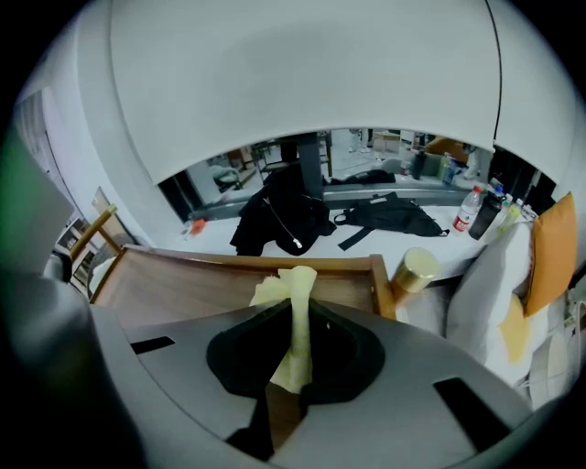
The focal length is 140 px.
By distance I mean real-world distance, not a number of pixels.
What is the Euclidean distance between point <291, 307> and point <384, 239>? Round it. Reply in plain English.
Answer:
20 inches
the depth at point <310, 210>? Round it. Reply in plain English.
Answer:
Its depth is about 22 inches.
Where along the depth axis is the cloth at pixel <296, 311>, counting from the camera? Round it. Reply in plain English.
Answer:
Its depth is about 4 inches.
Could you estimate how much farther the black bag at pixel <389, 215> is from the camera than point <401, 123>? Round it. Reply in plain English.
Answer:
My estimate is 7 inches.
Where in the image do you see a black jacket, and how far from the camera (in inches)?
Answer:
<284, 215>, 22 inches
